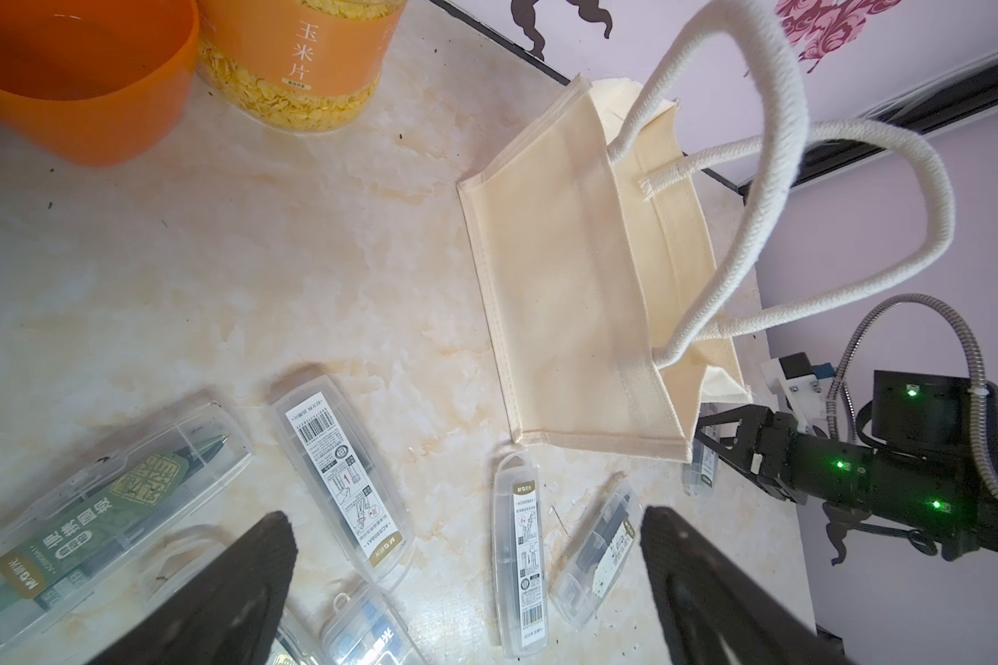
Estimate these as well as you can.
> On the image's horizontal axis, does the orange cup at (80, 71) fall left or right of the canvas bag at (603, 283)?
left
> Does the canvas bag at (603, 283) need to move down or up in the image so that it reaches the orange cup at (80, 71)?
up
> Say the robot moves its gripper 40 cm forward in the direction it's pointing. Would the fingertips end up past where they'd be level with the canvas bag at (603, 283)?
yes
